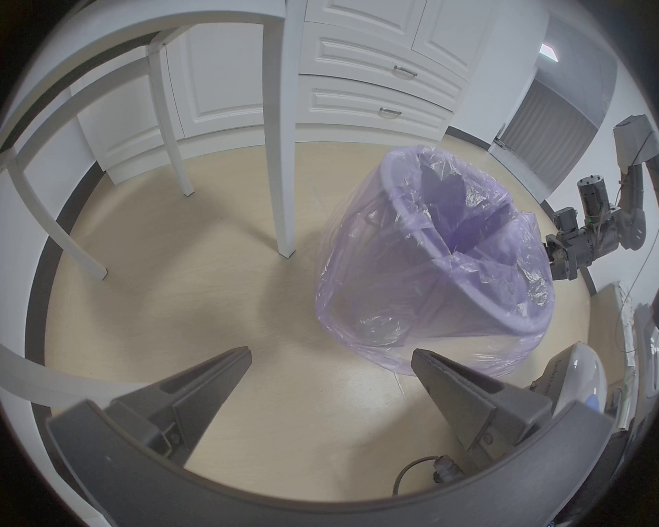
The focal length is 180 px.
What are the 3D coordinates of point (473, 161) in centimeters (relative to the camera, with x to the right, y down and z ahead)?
(112.8, -80.3, 102.5)

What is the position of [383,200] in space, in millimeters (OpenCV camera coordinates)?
(39, -46, 120)

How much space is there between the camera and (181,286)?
286 millimetres

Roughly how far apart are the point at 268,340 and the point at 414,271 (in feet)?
0.840

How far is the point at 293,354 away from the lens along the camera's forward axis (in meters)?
0.266

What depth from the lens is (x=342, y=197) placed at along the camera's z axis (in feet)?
1.570

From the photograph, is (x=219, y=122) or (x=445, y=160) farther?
(x=219, y=122)

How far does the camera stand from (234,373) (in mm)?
75

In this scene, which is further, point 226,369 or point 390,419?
point 390,419

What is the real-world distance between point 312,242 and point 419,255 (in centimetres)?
30.5

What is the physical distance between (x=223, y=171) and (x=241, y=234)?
0.295 metres

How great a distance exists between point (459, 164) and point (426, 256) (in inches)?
7.84

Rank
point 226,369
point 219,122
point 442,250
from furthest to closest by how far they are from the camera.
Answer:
point 219,122
point 442,250
point 226,369

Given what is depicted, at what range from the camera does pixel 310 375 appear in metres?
0.253

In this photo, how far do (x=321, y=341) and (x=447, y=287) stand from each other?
0.239 m

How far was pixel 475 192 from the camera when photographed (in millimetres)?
178

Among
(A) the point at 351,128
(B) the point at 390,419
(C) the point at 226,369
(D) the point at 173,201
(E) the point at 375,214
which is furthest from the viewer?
(A) the point at 351,128

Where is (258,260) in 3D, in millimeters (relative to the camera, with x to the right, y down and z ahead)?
(-142, -7, 341)

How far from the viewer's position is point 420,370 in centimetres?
7.9

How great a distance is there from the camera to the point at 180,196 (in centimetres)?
40.4

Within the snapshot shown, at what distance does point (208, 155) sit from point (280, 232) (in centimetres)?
55.5

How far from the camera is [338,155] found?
23.86 inches

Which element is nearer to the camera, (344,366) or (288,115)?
(288,115)
